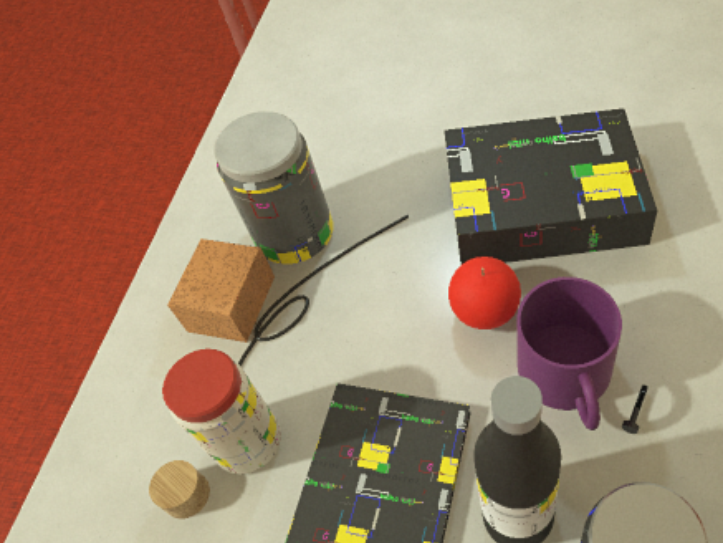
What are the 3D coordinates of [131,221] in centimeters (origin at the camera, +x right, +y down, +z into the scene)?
(-51.5, -11.8, 181.3)

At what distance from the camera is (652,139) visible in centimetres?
81.8

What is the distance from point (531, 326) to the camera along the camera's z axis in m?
0.691

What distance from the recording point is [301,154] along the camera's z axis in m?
0.716

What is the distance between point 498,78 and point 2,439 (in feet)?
3.918

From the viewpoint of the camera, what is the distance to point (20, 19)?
2321mm

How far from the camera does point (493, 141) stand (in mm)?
779

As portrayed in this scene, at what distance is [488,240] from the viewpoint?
2.396 ft

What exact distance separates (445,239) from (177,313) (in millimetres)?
274

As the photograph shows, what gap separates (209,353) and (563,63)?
1.866ft

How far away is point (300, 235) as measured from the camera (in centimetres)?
77.0

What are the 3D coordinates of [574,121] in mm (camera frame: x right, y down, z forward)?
(226, -159, 776)

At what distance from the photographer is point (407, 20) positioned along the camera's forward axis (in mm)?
999

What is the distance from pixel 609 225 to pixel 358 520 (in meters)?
0.357
